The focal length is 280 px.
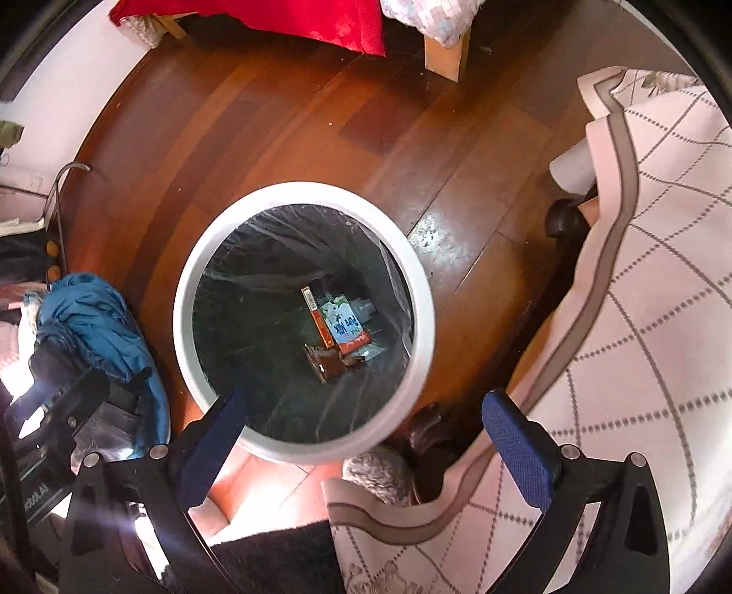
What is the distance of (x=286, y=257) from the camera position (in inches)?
13.70

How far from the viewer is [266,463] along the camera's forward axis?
0.526 m

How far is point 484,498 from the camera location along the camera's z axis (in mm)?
149

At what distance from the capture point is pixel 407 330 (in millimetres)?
228

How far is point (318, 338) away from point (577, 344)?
37.2 cm

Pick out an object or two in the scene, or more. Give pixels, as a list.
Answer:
- patterned cloth (649,283)

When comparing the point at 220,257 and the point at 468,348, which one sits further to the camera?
the point at 468,348

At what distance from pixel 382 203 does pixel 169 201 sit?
0.558 m

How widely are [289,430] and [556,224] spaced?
0.517 meters

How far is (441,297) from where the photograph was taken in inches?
18.22

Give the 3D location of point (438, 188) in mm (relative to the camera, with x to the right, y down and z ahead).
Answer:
(134, -217, 461)

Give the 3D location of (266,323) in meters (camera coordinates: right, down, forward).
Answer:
(-0.138, 0.019, 0.388)

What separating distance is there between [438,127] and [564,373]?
50.3 centimetres

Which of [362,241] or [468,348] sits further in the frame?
[468,348]

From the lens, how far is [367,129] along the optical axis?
18.99 inches

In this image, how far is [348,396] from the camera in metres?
0.332

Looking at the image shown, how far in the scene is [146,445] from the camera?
0.411 meters

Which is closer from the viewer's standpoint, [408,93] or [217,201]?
[408,93]
